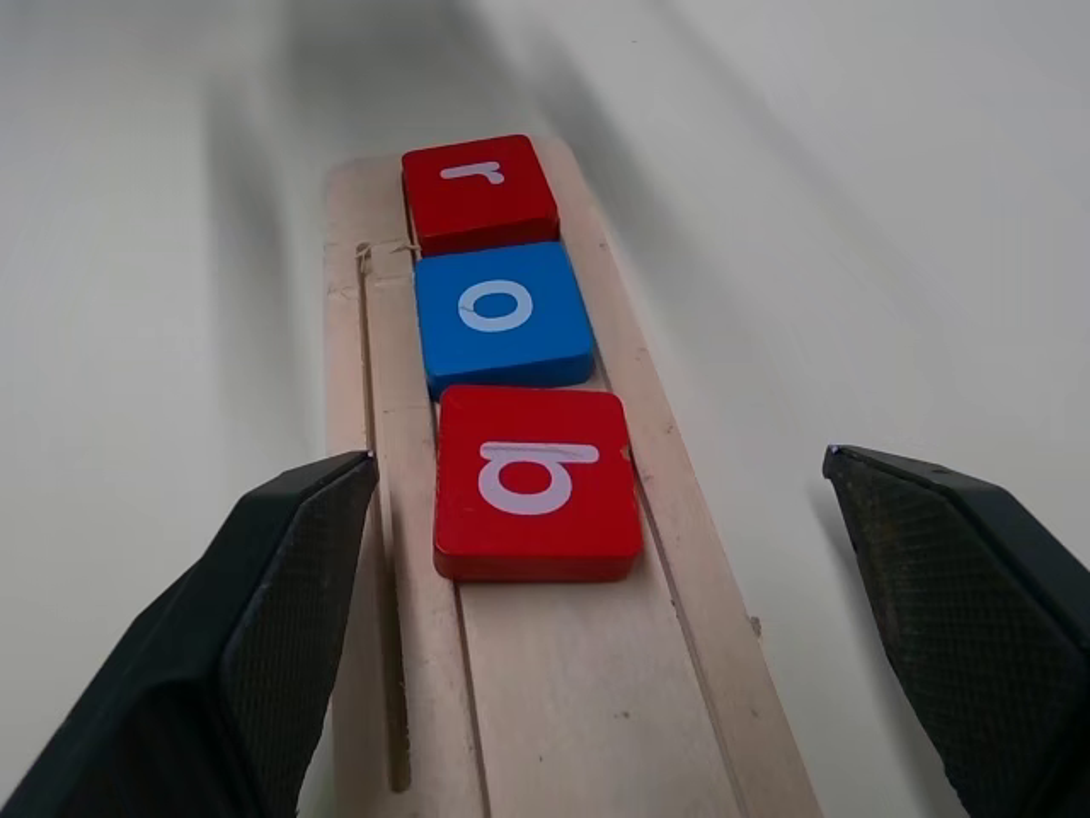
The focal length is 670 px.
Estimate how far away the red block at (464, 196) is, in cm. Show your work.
Physical size ≈ 2.8 cm
Opposite edges: (409, 205), (547, 185)
Apparent size = sqrt((547 - 409)^2 + (205 - 185)^2) = 139 px
Distance = focal length * physical size / apparent size = 670 * 2.8 / 139 = 13.5 cm
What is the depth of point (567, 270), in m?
0.12
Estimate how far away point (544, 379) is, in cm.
11.4
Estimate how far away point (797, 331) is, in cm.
13.9
